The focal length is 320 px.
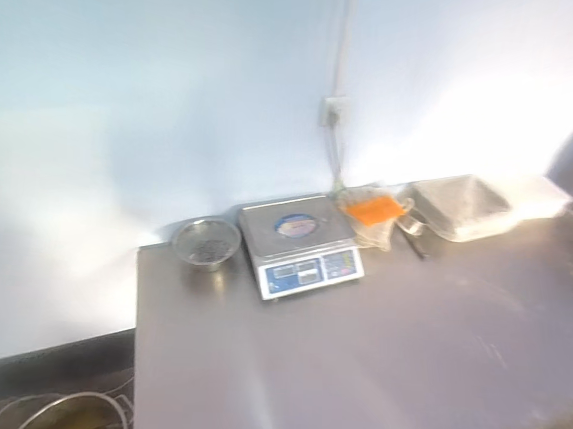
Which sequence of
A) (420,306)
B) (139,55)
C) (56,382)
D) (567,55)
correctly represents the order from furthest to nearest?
(56,382) → (567,55) → (139,55) → (420,306)

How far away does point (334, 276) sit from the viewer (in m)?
1.017

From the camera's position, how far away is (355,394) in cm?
106.9

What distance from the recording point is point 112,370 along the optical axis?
1776 mm

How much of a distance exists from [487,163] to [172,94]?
5.511 ft

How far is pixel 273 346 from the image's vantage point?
1102 millimetres

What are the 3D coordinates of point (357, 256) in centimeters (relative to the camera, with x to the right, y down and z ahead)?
(22.7, 13.4, 104.2)

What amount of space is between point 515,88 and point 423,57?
1.556ft

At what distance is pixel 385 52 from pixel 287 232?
1260 mm

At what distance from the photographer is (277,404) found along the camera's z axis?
1.075 meters

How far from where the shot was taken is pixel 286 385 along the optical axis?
3.580 feet

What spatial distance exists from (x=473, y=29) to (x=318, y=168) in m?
1.121

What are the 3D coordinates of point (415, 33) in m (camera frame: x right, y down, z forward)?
(0.651, -0.918, 1.636)

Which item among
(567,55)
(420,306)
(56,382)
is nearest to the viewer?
(420,306)

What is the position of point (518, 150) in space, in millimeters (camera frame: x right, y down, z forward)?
(1245, -345, 1733)

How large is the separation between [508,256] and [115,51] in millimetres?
1587

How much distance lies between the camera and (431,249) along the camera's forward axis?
1219mm

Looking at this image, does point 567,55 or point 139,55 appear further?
point 567,55

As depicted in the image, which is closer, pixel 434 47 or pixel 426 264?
pixel 426 264

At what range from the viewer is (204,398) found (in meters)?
0.928

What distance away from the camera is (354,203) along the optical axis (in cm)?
115.7

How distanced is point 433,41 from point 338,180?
3.353ft

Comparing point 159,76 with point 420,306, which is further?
point 159,76
